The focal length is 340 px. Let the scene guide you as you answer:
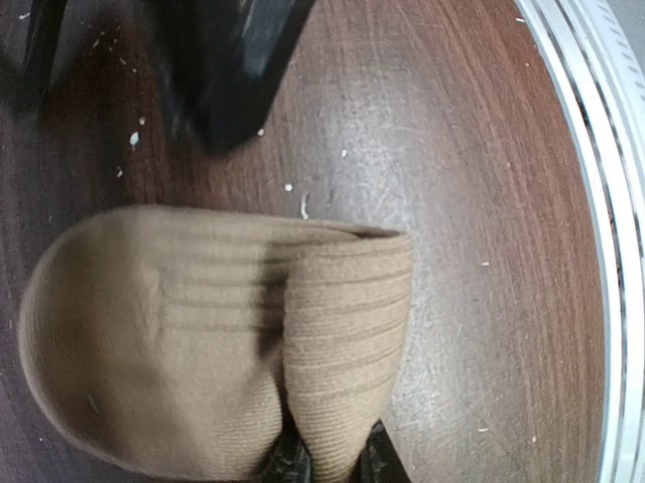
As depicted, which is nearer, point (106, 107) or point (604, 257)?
point (106, 107)

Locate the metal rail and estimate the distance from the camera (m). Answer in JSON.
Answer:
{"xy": [605, 201], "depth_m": 0.133}

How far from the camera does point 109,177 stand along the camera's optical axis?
8.9 cm

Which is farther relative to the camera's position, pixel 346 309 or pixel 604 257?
pixel 604 257

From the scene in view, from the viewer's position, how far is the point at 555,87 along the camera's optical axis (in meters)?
0.132

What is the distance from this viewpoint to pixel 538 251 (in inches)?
4.73

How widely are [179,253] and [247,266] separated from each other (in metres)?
0.019

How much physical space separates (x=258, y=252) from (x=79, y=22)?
0.122m

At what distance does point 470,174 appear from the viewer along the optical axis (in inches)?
4.53

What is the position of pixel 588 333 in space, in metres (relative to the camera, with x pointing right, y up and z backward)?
(0.121, -0.038, -0.125)

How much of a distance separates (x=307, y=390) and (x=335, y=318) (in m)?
0.017

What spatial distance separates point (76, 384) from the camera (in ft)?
0.251

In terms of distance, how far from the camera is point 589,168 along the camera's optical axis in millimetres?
132

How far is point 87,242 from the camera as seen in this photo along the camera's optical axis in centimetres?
8.3

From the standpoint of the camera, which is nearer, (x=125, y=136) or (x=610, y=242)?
(x=125, y=136)

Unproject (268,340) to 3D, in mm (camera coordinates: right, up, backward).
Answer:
(-16, -23, -86)

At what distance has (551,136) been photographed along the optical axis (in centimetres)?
12.8

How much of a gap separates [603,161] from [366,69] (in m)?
0.134
